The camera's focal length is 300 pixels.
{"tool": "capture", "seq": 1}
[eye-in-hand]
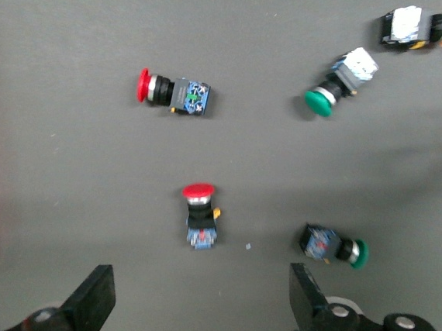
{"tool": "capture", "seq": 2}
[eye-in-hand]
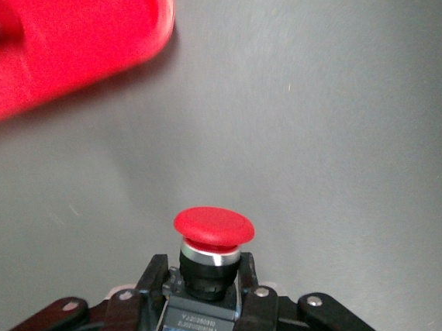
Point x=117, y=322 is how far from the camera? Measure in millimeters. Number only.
92
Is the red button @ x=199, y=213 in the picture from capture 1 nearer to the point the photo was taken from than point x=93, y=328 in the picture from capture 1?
Nope
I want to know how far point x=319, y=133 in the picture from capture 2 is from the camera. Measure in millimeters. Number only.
260
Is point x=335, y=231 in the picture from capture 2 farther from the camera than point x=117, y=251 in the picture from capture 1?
Nope
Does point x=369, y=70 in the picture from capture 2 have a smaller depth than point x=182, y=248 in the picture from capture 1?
Yep
